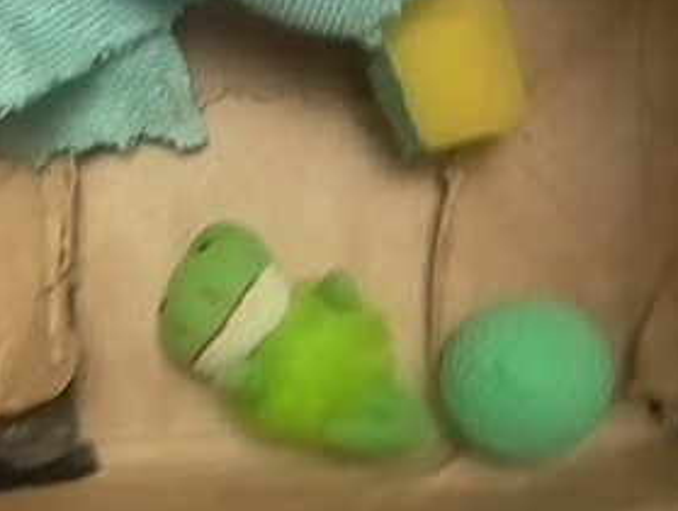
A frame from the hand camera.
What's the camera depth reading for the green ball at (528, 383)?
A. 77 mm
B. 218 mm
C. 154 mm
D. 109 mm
B

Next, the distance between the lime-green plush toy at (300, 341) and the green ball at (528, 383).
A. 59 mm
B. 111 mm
A

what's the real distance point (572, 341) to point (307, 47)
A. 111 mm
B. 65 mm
A

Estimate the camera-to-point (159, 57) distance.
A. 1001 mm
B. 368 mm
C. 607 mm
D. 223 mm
D

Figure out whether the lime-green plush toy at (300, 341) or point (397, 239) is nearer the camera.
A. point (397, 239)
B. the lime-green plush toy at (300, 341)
B

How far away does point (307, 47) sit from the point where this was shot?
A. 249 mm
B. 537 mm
A

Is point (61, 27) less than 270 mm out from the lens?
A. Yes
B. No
A

